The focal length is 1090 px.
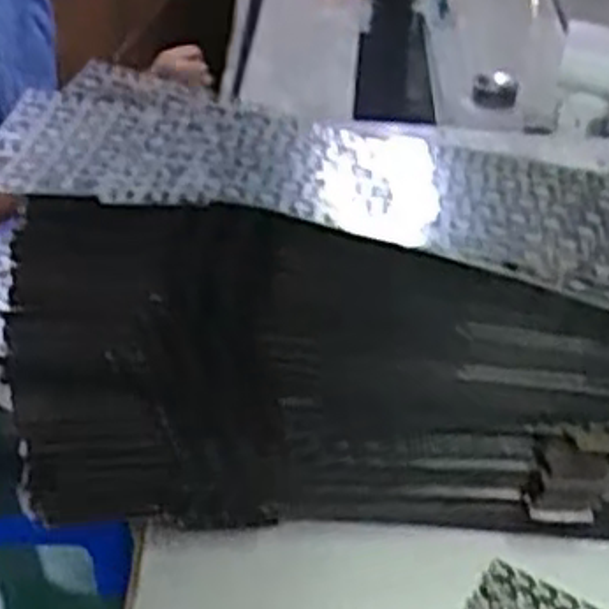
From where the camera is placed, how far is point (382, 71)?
4.319 ft

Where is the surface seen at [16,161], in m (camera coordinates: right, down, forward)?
(-0.161, -0.080, 0.615)

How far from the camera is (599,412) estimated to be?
0.61 meters

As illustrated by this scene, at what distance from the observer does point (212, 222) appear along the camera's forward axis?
563 millimetres

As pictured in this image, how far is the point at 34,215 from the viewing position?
594mm

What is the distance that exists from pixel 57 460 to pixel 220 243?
17.3 centimetres

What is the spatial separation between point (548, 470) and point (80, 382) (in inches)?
11.02

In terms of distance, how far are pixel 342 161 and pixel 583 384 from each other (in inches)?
7.18

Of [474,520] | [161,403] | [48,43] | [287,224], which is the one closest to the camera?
[287,224]

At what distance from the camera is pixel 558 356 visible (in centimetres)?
59.1

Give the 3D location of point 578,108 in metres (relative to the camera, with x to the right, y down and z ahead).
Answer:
(0.237, -0.170, 0.942)

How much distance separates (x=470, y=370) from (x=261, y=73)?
68.9 centimetres

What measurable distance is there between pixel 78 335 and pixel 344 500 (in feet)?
0.64

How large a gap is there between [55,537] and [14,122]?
101.3 cm

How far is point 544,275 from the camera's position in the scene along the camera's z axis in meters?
0.55

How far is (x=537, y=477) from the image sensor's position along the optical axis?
0.65 meters

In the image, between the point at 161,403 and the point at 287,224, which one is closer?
the point at 287,224

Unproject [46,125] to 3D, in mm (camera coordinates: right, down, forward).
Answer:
(-151, -104, 643)

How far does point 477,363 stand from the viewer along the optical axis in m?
0.60

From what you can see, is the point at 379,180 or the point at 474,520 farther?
the point at 474,520

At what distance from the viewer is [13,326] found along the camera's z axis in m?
0.61

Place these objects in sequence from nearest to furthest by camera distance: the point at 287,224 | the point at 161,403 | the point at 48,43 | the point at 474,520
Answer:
the point at 287,224 < the point at 161,403 < the point at 474,520 < the point at 48,43
